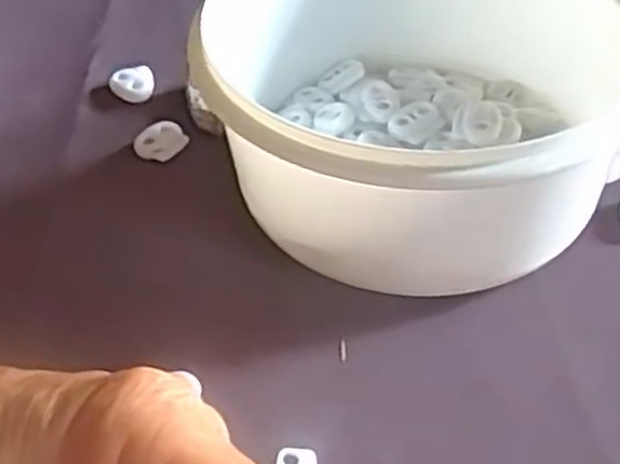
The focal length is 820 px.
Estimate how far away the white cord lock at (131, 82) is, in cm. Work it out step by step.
Edge pixels: (107, 84), (155, 84)
True span ≈ 2.3 cm
Span in the image = 155 - 107 = 48 px
Depth = focal length × true span / span in the image = 820 × 2.3 / 48 = 39.3 cm
